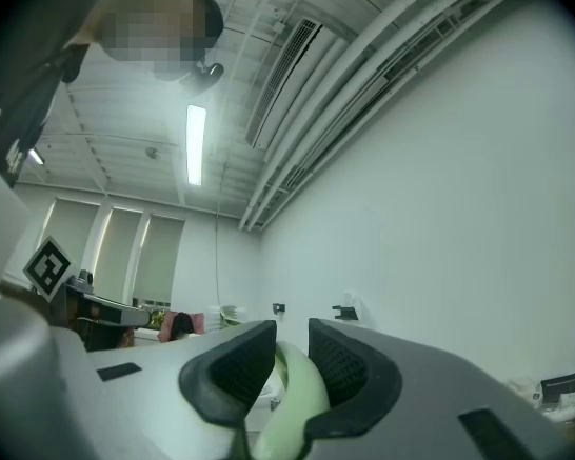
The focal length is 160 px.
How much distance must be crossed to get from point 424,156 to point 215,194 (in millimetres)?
2894

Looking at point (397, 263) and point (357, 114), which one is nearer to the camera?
point (397, 263)

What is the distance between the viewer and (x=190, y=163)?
5.573 ft

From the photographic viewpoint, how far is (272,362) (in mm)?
88

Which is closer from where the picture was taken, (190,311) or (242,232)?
(190,311)

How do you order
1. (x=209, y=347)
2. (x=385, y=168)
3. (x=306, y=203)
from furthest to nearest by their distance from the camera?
(x=306, y=203), (x=385, y=168), (x=209, y=347)

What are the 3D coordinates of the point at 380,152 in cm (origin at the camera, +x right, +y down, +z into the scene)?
(68.0, -59.0, 101.7)

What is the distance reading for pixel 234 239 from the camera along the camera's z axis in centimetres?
311.7

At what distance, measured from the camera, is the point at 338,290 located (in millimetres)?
1148

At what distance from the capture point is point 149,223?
2534 mm

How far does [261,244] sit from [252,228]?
1.345 feet

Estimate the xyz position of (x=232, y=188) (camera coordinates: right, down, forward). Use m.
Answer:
(-0.934, -0.700, 2.605)

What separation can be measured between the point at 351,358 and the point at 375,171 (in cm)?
126.2

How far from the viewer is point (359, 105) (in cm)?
109.5

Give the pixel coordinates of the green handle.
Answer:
(286, 401)

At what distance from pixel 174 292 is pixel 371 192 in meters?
3.078

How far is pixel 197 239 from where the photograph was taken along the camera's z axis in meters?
2.799

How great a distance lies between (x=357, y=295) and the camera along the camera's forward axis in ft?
3.207
